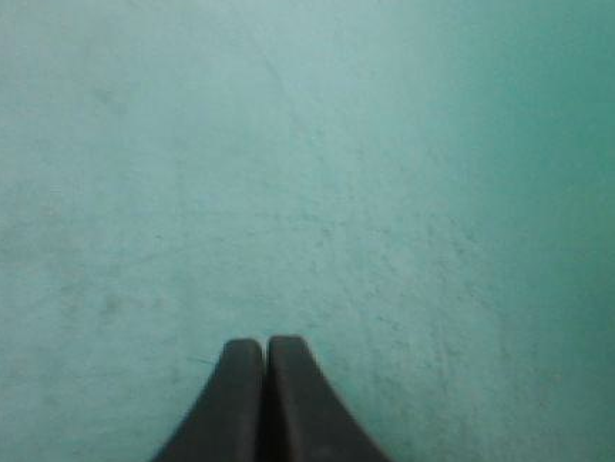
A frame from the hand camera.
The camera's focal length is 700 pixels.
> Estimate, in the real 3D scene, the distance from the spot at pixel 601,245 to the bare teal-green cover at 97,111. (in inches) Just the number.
13.7
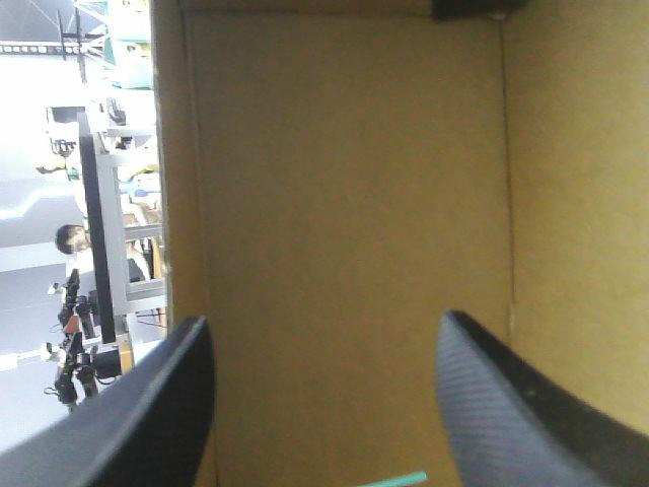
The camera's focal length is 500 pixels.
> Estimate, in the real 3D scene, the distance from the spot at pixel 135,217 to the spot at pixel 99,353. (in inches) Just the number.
72.5
